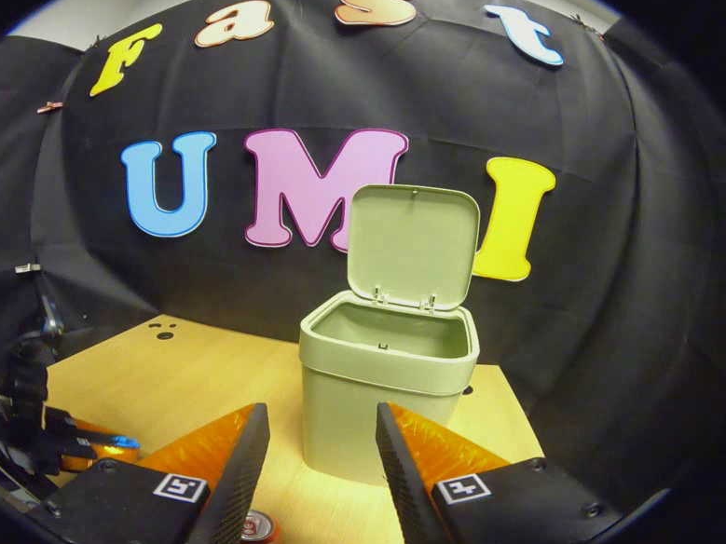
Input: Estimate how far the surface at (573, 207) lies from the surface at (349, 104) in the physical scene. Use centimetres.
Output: 54.3 cm
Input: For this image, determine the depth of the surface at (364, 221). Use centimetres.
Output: 45.0 cm
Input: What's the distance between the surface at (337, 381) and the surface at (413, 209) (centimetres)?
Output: 28.5 cm
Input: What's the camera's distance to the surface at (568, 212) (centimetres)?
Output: 53.6 cm
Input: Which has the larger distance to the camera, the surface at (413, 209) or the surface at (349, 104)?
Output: The surface at (349, 104)
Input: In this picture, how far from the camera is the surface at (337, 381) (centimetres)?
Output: 29.3 cm
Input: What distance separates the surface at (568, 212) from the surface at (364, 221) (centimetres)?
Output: 47.1 cm
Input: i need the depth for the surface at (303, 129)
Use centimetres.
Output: 55.3 cm
